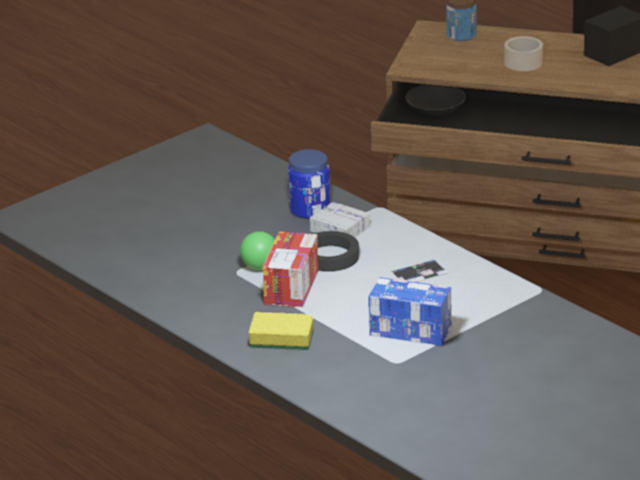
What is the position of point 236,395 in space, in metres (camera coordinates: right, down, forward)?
(-0.187, 0.349, 5.903)

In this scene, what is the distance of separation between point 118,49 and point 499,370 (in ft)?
11.212

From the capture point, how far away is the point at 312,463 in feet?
18.561

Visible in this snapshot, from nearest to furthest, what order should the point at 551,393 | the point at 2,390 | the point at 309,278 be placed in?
the point at 551,393 → the point at 309,278 → the point at 2,390

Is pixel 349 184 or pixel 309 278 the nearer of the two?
pixel 309 278

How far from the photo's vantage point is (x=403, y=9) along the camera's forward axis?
769.9cm

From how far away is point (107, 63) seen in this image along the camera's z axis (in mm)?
7439

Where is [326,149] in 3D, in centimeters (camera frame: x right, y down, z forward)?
(1.7, -23.8, 693.6)

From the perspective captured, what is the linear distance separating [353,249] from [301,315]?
0.811 feet

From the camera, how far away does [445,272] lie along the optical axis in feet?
15.031

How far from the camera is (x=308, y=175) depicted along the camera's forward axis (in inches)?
185.89

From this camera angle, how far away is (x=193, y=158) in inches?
196.46

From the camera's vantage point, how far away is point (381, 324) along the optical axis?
4.387 metres

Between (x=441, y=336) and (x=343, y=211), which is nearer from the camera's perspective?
(x=441, y=336)

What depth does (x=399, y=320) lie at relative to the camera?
437.2 cm

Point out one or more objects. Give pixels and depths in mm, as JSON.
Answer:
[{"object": "card", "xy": [420, 271], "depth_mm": 4587}]

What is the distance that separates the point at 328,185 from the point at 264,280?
0.339 metres

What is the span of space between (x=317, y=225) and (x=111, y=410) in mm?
1309
